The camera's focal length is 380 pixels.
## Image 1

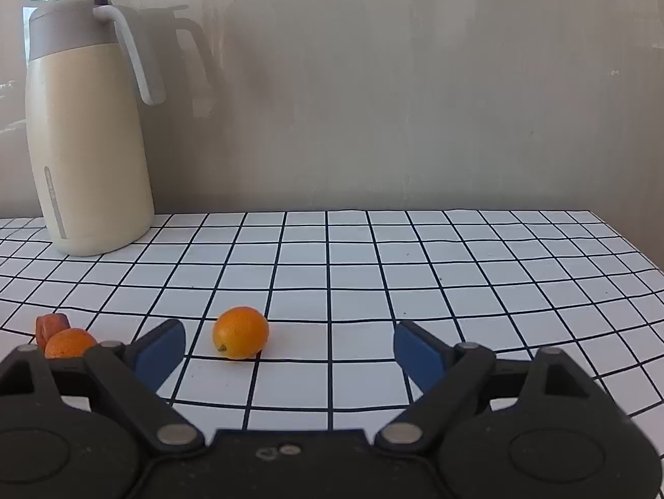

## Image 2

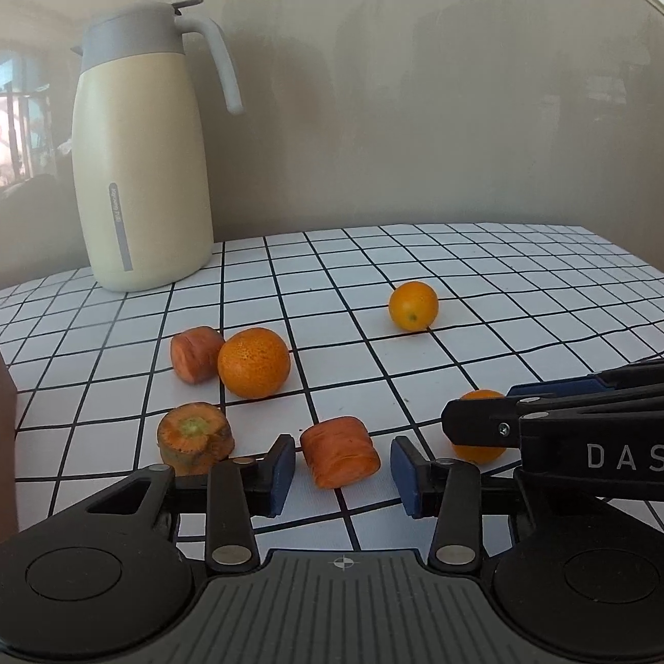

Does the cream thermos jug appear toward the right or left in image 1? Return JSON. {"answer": "left"}
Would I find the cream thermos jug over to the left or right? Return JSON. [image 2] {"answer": "left"}
